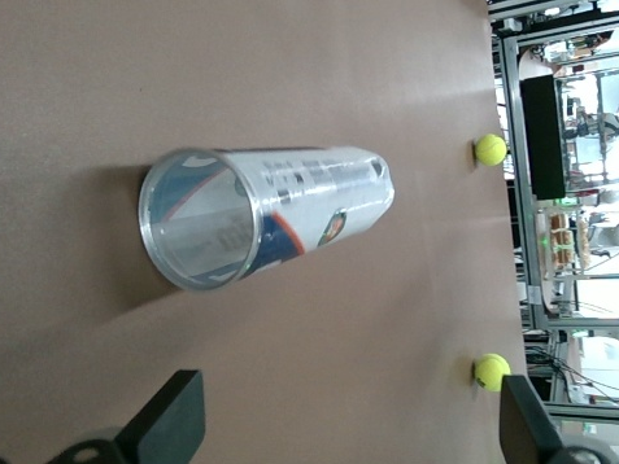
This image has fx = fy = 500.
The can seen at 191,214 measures 7 cm across.
